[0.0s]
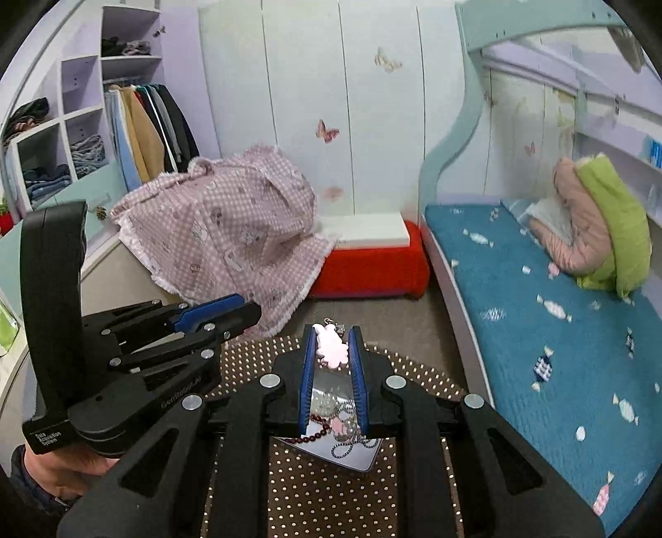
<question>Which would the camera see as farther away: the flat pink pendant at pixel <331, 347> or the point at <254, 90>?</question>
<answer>the point at <254, 90></answer>
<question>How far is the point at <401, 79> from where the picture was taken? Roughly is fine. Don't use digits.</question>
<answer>nine hundred eighty-eight millimetres</answer>
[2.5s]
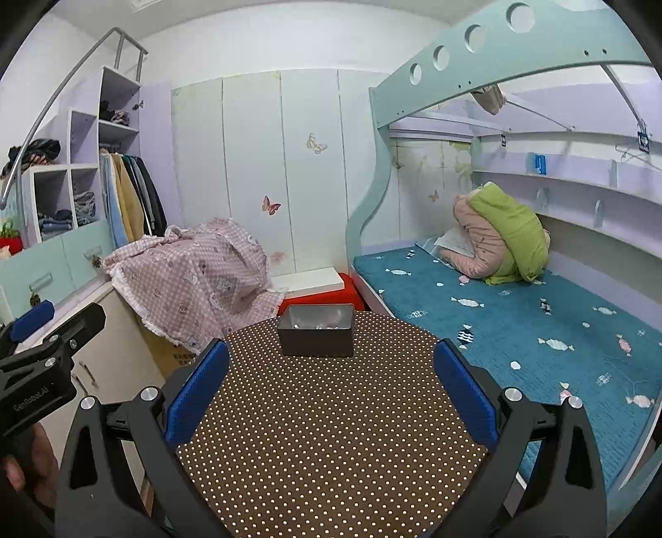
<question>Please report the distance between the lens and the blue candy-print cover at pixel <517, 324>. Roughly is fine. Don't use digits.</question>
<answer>eight hundred seventy-two millimetres</answer>
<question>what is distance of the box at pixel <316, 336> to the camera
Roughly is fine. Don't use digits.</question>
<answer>four hundred sixty-one millimetres</answer>
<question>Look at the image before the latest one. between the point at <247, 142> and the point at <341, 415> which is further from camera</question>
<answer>the point at <247, 142></answer>
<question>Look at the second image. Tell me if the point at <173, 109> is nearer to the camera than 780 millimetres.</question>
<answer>no</answer>
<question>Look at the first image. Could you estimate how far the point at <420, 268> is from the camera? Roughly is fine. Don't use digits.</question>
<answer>one thousand two hundred thirty-four millimetres</answer>
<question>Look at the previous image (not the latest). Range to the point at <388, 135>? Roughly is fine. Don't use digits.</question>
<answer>one thousand one hundred eighty-four millimetres</answer>
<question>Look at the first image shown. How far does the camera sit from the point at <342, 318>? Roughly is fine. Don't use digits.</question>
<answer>one thousand three hundred forty-six millimetres</answer>
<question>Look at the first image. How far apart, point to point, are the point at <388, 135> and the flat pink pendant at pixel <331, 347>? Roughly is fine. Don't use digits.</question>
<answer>one thousand three hundred thirty millimetres</answer>
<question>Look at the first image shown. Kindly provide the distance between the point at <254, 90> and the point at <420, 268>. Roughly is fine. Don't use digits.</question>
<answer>one thousand two hundred eighty-eight millimetres</answer>
